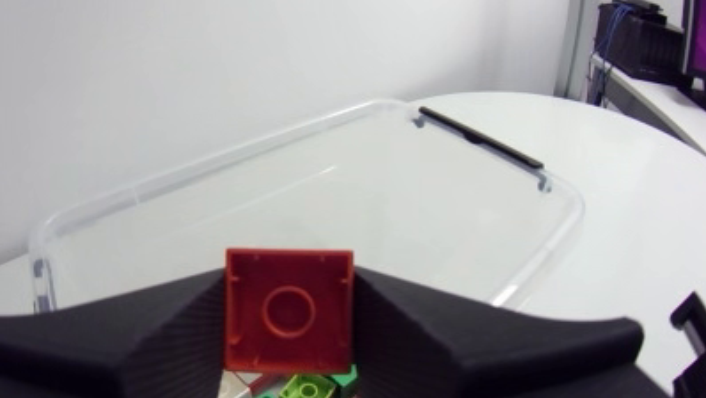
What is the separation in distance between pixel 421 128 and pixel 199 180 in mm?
165

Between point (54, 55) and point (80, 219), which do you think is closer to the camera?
point (80, 219)

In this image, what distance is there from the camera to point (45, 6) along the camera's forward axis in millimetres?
292

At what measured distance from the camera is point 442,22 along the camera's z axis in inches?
29.43

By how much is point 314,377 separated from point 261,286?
0.221 metres

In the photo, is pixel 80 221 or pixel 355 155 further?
pixel 355 155

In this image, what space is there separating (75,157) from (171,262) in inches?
10.85

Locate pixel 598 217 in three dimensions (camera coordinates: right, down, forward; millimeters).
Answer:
(345, 32, 487)

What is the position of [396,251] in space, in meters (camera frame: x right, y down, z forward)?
(0.040, 0.048, 0.365)

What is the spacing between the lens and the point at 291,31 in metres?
0.532

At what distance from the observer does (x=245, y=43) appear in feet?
1.614

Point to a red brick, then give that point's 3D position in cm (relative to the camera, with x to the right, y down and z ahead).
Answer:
[290,306], at (-1.4, 2.6, 9.3)

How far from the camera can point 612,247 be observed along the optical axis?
1.437ft

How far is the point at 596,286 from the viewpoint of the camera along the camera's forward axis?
15.27 inches

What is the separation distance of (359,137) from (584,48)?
0.768 metres

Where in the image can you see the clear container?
(492, 263)

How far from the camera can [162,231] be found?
0.232 metres

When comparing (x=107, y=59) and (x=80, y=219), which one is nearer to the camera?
(x=80, y=219)

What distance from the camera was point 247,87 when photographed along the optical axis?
0.527m
